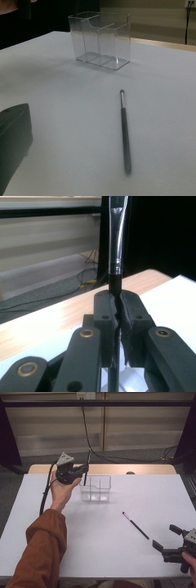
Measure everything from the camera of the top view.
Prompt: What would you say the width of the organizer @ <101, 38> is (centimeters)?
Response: approximately 13.2 centimeters

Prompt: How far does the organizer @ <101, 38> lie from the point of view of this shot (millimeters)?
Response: approximately 349 millimeters

